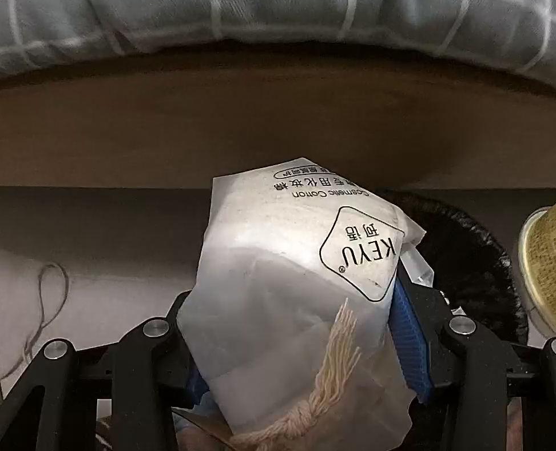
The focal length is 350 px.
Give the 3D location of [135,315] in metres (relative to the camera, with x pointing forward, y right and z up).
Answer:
(0.530, -0.232, -0.151)

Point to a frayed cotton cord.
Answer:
(299,422)

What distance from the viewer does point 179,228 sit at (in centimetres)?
56.7

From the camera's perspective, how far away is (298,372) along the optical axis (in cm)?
8.3

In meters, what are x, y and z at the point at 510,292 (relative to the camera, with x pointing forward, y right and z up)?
(0.298, 0.232, -0.076)

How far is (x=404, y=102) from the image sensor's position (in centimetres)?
19.0

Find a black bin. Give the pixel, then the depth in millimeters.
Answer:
[488, 259], 314 millimeters

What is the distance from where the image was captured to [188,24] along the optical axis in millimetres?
110

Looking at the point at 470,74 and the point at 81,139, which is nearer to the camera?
the point at 470,74

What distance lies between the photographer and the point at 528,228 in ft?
0.462

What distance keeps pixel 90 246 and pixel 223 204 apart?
55.0cm

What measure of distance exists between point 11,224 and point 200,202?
41.4 centimetres

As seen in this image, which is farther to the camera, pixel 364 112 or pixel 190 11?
pixel 364 112

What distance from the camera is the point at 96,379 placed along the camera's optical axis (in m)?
0.071

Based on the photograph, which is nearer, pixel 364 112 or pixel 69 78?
pixel 69 78

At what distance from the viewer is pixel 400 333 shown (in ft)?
0.299

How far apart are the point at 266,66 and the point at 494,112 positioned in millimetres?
155

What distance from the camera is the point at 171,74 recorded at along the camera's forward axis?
0.544 ft

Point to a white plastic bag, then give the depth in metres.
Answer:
(300,306), 0.088 metres

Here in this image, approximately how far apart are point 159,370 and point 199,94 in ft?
0.506
